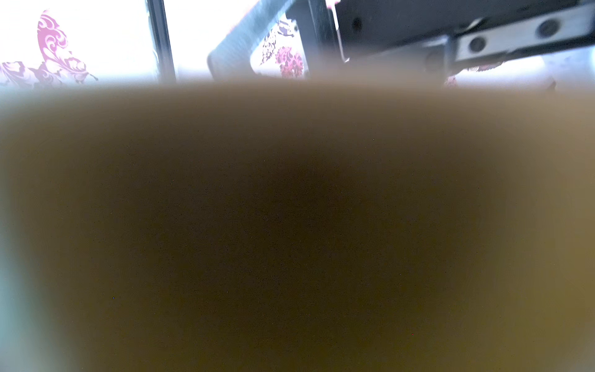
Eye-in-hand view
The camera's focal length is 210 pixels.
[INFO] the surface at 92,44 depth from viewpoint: 501 mm
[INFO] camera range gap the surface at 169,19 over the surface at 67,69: 139 mm
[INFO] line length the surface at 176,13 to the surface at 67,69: 304 mm
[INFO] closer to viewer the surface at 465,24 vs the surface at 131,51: the surface at 465,24
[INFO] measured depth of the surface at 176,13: 597 mm
